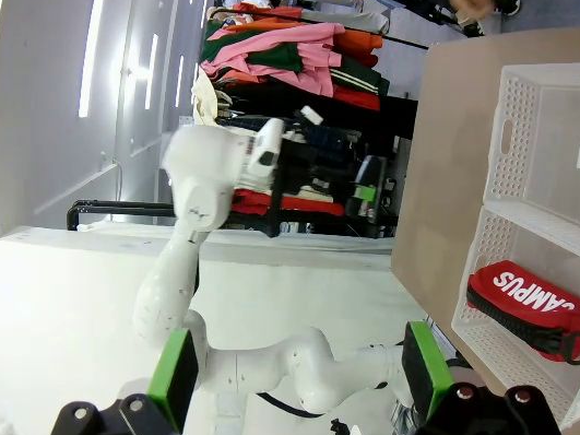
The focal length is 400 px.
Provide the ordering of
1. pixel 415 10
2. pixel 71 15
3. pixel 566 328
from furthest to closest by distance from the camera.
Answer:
pixel 71 15, pixel 415 10, pixel 566 328

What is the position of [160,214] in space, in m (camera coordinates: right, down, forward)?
(-0.714, -0.015, 2.096)

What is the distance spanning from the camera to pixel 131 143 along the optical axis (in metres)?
4.452

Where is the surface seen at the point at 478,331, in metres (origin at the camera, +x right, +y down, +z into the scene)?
(0.308, 0.186, 0.577)

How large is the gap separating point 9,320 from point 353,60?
2.265 metres

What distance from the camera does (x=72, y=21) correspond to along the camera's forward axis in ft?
7.708

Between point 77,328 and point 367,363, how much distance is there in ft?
5.095

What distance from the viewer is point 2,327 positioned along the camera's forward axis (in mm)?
1716

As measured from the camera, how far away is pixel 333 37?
1.776m

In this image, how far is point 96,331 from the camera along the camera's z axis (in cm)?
178.5

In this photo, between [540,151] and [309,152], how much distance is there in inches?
14.53

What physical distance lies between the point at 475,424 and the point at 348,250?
2.204 meters

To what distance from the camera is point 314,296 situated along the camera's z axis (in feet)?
6.691

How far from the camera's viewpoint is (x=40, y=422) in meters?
1.850

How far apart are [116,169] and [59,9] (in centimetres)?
205.2

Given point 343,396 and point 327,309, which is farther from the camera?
point 327,309

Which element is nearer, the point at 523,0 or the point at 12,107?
the point at 523,0

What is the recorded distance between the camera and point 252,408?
6.523 ft

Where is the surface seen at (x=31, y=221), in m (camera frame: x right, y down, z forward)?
(-1.633, 0.022, 2.125)

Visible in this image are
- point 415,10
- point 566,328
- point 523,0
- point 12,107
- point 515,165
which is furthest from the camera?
point 415,10

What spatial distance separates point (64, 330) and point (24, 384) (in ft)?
1.770

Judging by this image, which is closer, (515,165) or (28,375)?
(515,165)

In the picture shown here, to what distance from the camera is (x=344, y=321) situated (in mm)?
2123
